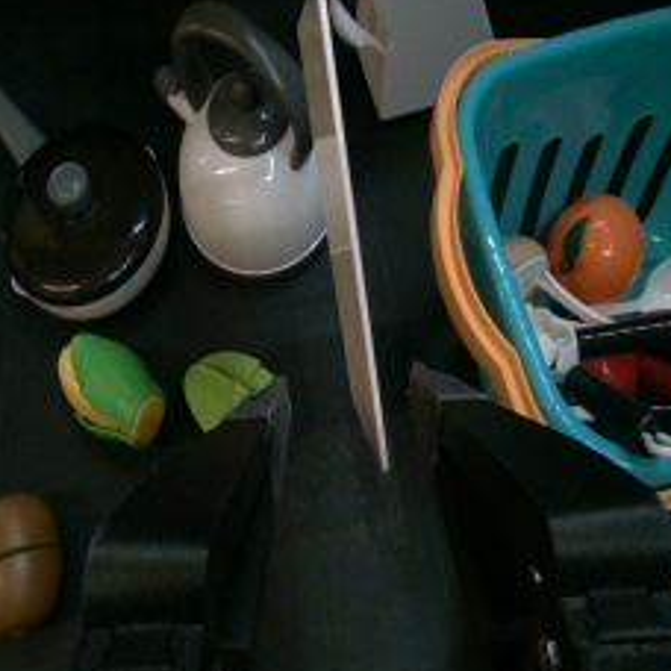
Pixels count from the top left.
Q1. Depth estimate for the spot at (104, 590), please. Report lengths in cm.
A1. Approximately 6.9 cm.

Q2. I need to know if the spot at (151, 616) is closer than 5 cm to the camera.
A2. No.

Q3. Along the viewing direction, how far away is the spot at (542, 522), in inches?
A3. Approximately 2.9 in.

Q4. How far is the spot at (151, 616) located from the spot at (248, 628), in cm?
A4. Approximately 3.7 cm.

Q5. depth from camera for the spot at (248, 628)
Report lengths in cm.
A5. Approximately 10.2 cm.

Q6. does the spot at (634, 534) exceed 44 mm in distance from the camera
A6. Yes.

